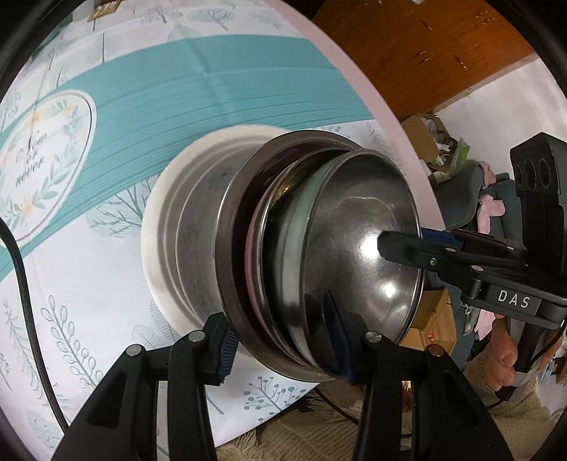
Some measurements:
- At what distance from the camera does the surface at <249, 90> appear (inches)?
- Approximately 8.7 inches.
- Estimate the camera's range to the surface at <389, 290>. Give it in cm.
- Approximately 13.9 centimeters.
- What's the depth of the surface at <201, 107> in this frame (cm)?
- Approximately 19.3 centimeters.
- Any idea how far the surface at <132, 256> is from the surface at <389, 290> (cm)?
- Approximately 20.2 centimeters.
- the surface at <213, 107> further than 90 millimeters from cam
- Yes.
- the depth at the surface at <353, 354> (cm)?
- Approximately 7.1 centimeters.
